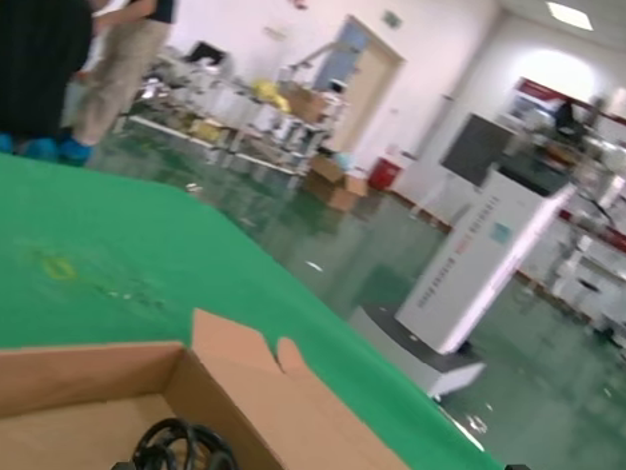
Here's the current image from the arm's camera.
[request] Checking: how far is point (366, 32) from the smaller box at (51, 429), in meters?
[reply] 6.54m.
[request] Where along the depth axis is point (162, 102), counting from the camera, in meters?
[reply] 4.48m.
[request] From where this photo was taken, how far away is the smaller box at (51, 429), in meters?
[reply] 0.35m.
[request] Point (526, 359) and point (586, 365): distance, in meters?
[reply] 1.11m.
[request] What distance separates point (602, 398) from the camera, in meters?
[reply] 4.19m.
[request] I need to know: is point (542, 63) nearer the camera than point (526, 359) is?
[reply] No.
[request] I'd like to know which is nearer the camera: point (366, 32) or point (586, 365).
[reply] Point (586, 365).
